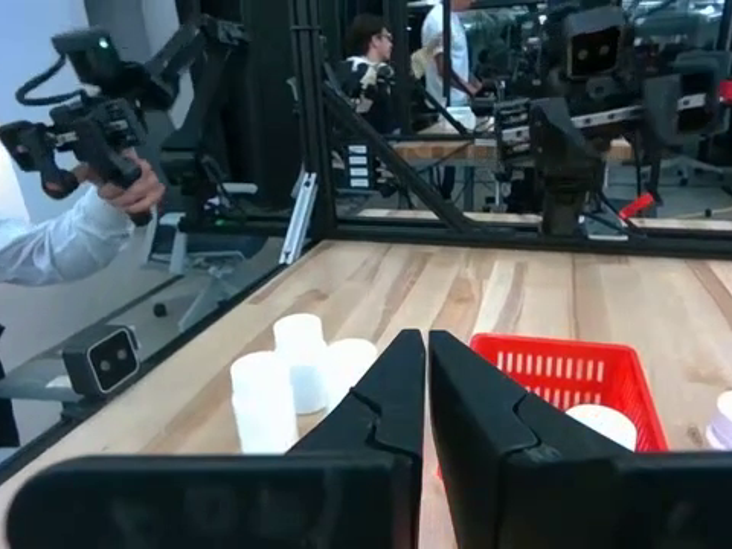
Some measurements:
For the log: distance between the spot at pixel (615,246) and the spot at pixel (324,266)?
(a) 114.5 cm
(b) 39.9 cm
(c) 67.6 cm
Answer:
b
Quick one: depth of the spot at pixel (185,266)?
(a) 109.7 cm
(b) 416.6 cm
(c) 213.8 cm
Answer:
c
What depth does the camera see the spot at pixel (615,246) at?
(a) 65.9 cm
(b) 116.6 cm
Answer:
a
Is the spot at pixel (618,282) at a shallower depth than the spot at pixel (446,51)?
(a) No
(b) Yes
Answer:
b
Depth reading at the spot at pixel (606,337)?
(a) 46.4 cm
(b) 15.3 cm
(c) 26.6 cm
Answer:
a
